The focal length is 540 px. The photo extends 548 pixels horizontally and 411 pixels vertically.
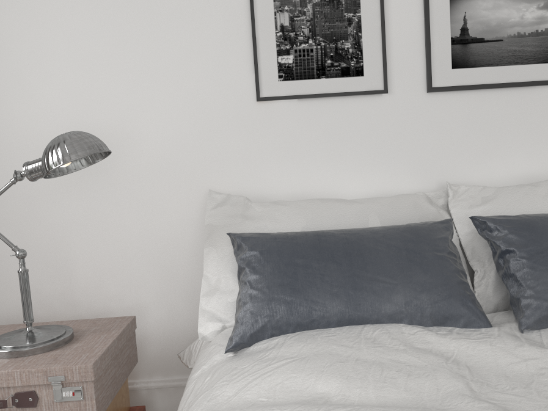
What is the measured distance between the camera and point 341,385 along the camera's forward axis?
1.35m

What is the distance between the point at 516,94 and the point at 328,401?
63.2 inches

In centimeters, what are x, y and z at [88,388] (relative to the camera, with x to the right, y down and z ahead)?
(-55, 54, 162)

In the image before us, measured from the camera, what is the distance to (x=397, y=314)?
1628 millimetres

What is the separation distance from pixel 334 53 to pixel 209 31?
20.4 inches

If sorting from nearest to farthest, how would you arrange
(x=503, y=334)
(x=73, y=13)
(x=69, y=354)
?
(x=503, y=334)
(x=69, y=354)
(x=73, y=13)

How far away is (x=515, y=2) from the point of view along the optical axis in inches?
87.4

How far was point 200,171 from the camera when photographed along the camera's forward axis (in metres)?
2.28

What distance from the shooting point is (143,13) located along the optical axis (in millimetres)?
2223

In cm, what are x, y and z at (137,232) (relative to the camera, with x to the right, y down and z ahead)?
(-57, 12, 230)

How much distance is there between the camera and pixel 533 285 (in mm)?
1665

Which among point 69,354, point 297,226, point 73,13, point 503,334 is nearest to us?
point 503,334

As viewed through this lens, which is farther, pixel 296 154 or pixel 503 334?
pixel 296 154

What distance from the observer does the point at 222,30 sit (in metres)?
2.23

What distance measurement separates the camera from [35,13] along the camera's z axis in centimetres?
222

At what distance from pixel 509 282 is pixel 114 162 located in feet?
5.20

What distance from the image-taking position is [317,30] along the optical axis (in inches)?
87.7

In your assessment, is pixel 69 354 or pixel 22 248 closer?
pixel 69 354

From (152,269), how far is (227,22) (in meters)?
1.07

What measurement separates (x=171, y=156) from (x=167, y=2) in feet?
2.04

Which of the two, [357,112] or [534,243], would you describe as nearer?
[534,243]

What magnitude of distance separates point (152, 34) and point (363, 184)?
3.49 ft

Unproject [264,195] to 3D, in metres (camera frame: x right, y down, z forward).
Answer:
(-0.04, -0.04, 2.29)
